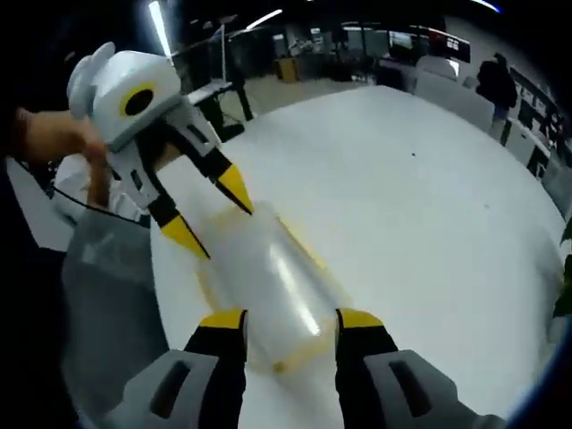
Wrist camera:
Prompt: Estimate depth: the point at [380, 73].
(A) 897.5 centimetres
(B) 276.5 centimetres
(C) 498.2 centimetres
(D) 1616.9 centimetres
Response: B

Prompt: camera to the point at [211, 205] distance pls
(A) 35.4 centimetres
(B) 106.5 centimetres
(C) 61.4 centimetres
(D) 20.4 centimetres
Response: A

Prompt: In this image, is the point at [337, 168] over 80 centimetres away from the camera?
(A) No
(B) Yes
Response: A

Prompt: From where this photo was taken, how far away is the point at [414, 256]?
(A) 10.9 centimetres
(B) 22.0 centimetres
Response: B

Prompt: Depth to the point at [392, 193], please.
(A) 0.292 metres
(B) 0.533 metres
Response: A

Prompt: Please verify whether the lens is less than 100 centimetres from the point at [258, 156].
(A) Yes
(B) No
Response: A

